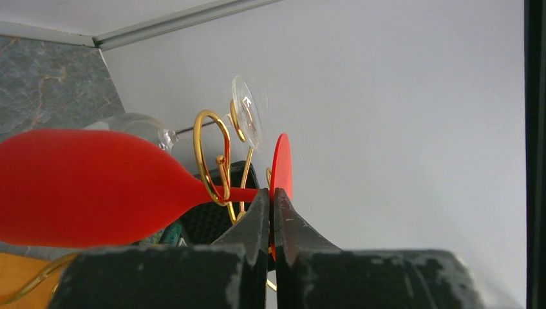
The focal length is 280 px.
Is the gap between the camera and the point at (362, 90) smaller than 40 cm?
no
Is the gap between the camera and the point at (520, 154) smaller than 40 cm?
no
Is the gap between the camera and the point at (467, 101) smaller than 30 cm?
no
